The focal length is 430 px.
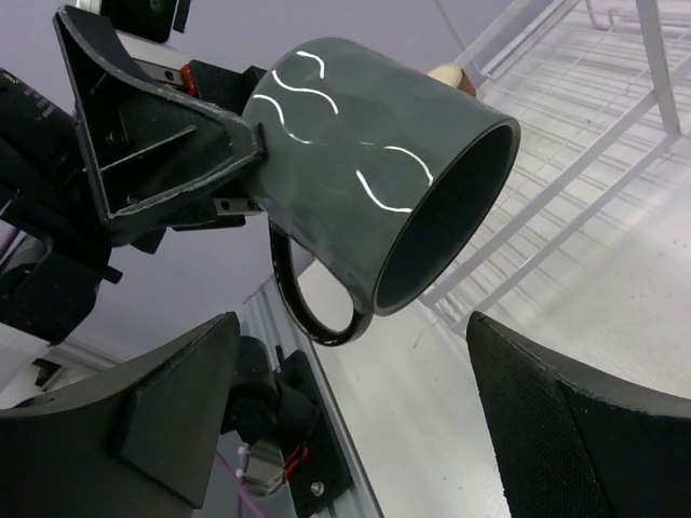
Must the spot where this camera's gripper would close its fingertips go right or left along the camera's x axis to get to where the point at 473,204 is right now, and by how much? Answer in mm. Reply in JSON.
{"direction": "right", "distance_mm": 54}

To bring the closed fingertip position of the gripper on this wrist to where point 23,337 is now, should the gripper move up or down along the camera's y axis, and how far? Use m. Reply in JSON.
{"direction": "down", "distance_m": 0.031}

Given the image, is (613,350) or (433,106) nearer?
(433,106)

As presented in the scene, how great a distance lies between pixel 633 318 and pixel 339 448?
0.300 m

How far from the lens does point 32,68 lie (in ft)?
1.525

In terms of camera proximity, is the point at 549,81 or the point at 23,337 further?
the point at 549,81

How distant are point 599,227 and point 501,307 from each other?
0.118m

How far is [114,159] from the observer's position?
18.6cm

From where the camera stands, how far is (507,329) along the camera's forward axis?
12.4 centimetres

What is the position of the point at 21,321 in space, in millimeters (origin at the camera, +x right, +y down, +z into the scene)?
(-223, 37, 281)

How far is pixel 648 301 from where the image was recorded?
33.9 centimetres

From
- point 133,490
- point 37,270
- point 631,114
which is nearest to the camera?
point 133,490

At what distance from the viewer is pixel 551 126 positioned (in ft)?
1.661

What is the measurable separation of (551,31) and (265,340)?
2.011 feet

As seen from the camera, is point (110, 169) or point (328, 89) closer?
point (328, 89)

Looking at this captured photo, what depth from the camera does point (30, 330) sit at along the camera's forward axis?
0.940 ft

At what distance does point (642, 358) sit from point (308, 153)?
31.2 cm

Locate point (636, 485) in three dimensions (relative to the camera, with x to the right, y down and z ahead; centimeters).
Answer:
(4.2, 3.2, 6.2)

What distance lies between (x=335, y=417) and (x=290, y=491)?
0.087 metres

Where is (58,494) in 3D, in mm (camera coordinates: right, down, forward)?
(-44, 34, 63)

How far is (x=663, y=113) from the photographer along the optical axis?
32.7cm

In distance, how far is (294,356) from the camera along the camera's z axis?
56.2 cm

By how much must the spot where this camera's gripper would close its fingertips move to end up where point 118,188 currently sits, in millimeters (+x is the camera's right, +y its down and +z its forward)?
(-102, -52, 36)

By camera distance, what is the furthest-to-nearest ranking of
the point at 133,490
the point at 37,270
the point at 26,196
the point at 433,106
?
the point at 37,270
the point at 26,196
the point at 433,106
the point at 133,490

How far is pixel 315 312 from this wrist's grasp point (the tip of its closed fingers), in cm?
46.5

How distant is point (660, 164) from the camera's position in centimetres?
39.4

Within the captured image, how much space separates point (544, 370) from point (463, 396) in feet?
1.072
